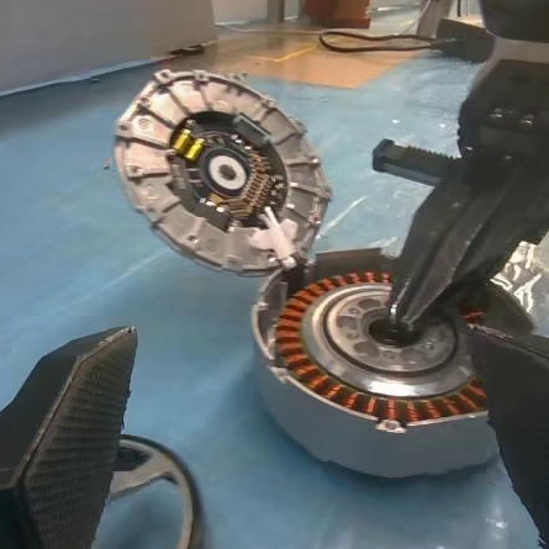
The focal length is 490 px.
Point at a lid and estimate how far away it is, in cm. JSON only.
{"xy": [222, 173], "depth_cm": 19.8}
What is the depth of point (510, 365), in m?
0.085
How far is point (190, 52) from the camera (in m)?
0.786
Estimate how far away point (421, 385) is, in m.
0.148
